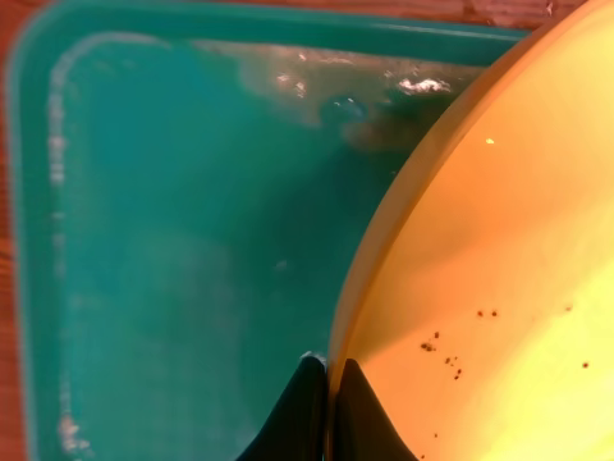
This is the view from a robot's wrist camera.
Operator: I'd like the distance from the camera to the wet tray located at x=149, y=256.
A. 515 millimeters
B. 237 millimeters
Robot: B. 237 millimeters
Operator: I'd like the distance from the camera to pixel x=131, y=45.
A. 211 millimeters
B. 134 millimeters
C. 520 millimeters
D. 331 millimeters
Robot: A. 211 millimeters
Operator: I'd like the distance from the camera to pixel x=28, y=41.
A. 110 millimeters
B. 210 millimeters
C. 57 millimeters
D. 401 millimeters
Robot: B. 210 millimeters
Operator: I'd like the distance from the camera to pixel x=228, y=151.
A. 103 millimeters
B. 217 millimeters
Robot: B. 217 millimeters
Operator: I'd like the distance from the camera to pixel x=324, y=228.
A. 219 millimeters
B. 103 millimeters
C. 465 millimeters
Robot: A. 219 millimeters
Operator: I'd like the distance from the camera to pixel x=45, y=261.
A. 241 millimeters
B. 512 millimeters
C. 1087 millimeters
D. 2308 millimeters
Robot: A. 241 millimeters
